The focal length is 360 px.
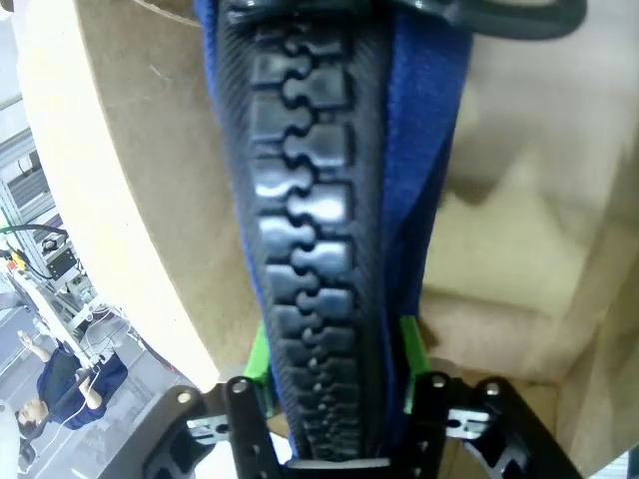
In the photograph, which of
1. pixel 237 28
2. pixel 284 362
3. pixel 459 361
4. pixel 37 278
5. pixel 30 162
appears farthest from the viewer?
pixel 30 162

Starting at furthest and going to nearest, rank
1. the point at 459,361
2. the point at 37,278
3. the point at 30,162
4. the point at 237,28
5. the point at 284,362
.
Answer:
the point at 30,162
the point at 37,278
the point at 459,361
the point at 284,362
the point at 237,28

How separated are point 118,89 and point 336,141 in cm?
8.4

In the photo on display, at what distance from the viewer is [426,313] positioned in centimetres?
19.6

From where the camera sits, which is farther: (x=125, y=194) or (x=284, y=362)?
(x=125, y=194)

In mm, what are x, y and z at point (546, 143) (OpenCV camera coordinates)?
(88, -40, 115)

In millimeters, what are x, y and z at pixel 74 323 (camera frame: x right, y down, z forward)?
(-1262, 396, 1514)

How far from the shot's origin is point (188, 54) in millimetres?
109

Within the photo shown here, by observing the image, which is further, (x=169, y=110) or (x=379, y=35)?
(x=169, y=110)

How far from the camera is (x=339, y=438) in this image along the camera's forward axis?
0.269ft

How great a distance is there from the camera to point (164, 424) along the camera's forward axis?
87mm

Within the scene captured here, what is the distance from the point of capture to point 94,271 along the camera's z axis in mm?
255

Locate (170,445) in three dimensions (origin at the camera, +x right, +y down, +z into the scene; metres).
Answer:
(-0.041, 0.055, 0.083)

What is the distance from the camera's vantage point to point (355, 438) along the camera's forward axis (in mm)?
82

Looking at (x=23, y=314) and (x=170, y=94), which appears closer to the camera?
(x=170, y=94)

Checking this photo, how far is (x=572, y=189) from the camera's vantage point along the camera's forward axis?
0.119 metres

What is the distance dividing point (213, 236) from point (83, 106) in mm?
73

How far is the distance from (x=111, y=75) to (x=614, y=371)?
227 millimetres

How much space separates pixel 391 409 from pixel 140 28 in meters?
0.137

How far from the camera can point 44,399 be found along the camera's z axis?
1758 mm

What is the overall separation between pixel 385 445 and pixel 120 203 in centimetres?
11.9

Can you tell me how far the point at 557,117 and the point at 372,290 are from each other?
0.347 feet

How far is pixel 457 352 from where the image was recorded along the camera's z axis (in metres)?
0.204
